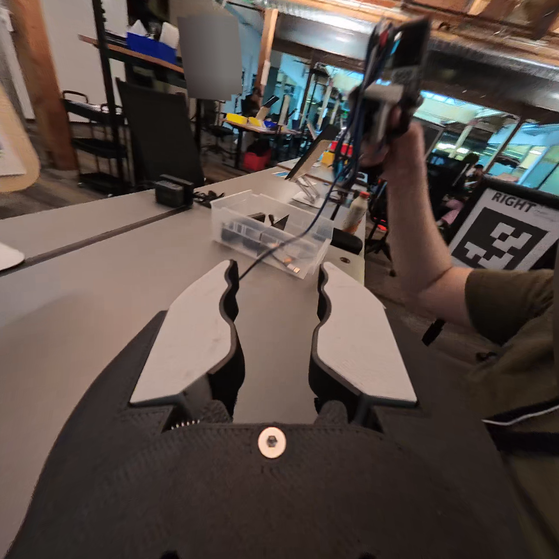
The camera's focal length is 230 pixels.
**does the point at x=14, y=116 sit further than 24 inches away from the lens**
No.

**Along the viewing direction, how far away is the point at x=25, y=433? Report lengths in inches.**
8.9 inches.

**Please estimate how far the table near x=90, y=278 lies from the point at x=275, y=263. Report lengths in inches.**
14.5 inches.

**camera-to-point at x=333, y=35 minus camera-to-table near x=90, y=278? Report lengths in inches.**
171.8 inches.

**distance from camera to the point at x=319, y=27? Report lengths in inches.**
187.8 inches.

**What's the z-distance of the point at x=249, y=371 from the camera? Report lengths in inches.**
13.4 inches.

**please estimate depth for the point at x=205, y=386
Report lengths in inches.**
2.6 inches.

**Find the depth of the point at x=275, y=263. Report lengths in inches.**
23.2 inches.

